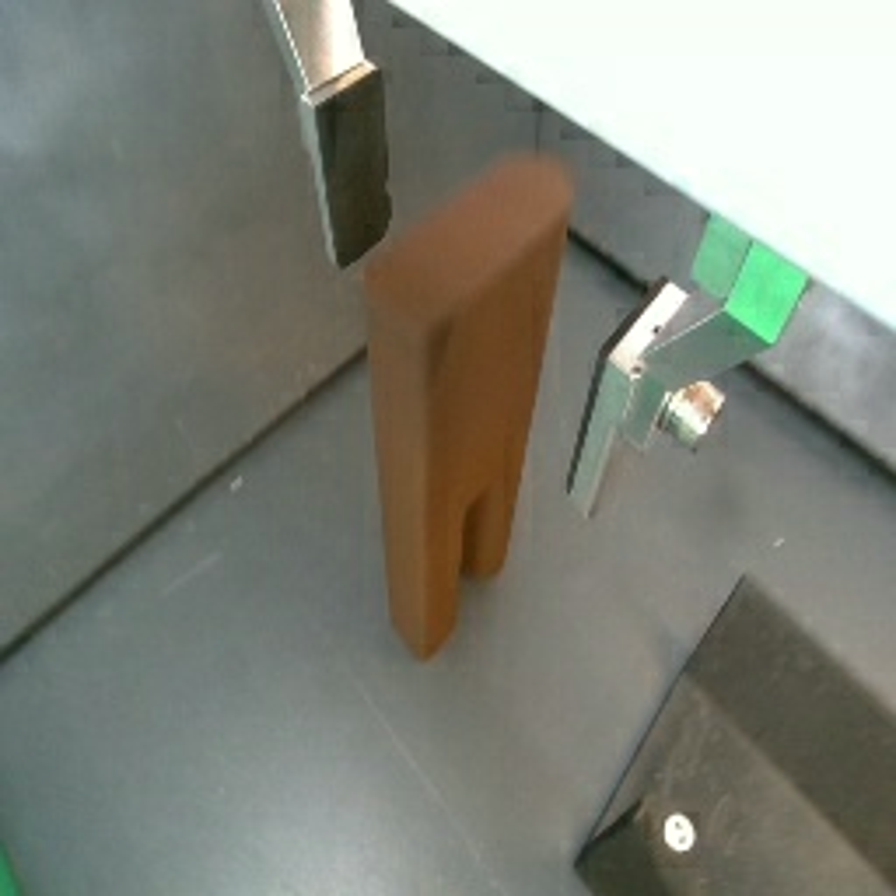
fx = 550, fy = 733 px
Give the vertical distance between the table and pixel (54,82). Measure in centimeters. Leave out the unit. 11.6
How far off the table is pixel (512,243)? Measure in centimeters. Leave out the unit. 14.9
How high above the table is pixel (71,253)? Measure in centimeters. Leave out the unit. 8.0
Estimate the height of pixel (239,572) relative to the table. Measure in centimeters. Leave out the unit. 0.0
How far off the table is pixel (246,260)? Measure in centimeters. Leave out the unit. 5.3
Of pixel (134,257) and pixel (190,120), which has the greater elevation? pixel (190,120)
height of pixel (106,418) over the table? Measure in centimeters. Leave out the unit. 3.9
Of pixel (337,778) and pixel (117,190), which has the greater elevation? pixel (117,190)
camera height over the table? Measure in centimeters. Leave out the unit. 23.4
